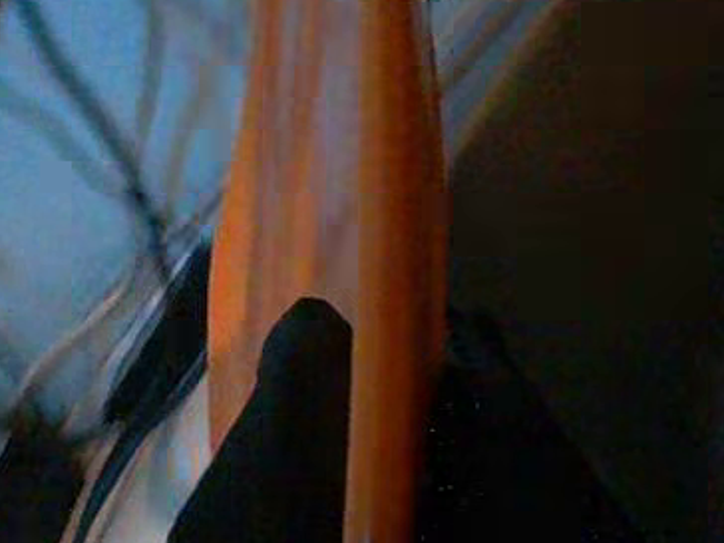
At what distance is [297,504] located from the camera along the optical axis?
0.06m

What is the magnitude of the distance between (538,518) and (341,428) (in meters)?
0.02

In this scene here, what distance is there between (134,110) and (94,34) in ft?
0.14

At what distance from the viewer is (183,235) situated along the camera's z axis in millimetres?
476

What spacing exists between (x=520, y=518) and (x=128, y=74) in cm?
38.7

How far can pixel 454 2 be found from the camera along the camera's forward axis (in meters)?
0.36

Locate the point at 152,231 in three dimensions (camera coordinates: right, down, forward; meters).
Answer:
(-0.128, -0.024, 0.478)

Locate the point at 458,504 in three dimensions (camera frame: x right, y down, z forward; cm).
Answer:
(0.8, 1.9, 6.5)

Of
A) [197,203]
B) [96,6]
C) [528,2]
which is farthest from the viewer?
[197,203]

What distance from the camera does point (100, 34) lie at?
392 millimetres

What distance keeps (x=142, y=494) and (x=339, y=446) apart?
405 millimetres

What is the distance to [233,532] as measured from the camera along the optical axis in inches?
2.46

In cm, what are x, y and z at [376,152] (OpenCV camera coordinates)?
(0.1, -1.1, 7.1)

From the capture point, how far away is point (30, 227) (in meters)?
0.49

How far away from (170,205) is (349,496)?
41.5 centimetres

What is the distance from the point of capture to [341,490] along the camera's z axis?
2.61 inches

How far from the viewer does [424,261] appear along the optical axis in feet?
0.24

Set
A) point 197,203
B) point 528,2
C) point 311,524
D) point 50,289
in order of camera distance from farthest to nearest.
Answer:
point 50,289 → point 197,203 → point 528,2 → point 311,524

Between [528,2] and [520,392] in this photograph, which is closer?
[520,392]

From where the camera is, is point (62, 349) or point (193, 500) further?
point (62, 349)

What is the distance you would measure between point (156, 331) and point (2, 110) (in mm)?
155

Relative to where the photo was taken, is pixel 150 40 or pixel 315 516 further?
pixel 150 40

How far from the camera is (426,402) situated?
71mm
